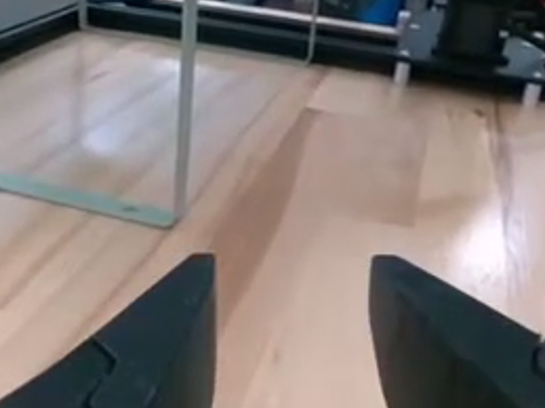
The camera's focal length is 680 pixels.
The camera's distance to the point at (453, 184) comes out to 421 mm.
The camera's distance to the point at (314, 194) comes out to 388 mm.
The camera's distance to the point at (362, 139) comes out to 469 mm.
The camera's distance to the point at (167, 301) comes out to 87 mm.
